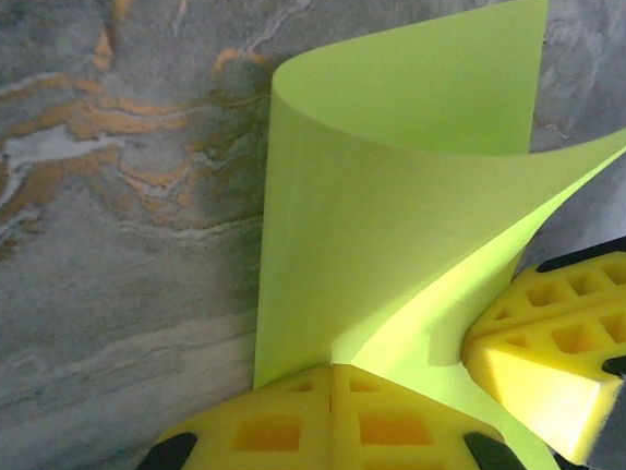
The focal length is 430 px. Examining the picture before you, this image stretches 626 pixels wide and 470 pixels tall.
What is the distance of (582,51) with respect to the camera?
12.0 centimetres

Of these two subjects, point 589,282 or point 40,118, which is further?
point 589,282

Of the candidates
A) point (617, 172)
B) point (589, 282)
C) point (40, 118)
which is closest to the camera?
point (40, 118)

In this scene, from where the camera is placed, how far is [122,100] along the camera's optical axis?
0.162 ft

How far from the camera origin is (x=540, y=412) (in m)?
0.118

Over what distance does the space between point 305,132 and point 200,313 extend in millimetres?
32

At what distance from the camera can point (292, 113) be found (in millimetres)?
62

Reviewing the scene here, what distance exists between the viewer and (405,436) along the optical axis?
0.072 meters

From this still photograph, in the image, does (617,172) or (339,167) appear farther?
(617,172)

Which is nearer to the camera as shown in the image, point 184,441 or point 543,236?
point 184,441

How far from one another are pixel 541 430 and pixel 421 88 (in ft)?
0.338

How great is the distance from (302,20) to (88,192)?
0.122 feet

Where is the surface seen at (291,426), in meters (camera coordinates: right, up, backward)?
(-0.004, -0.032, -0.071)

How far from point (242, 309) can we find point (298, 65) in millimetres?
39

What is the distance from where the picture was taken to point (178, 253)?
0.061 m

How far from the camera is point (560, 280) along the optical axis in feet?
0.436

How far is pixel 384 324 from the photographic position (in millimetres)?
99

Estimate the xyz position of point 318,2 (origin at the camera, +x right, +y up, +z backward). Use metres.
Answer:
(0.001, 0.034, -0.061)

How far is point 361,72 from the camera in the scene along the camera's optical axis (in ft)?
0.226

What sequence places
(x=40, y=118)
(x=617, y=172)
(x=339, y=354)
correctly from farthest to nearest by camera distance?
(x=617, y=172) > (x=339, y=354) > (x=40, y=118)

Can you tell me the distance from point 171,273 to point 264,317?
0.77 inches

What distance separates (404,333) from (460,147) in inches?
1.84

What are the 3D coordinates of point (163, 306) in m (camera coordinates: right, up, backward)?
(-0.022, -0.010, -0.062)
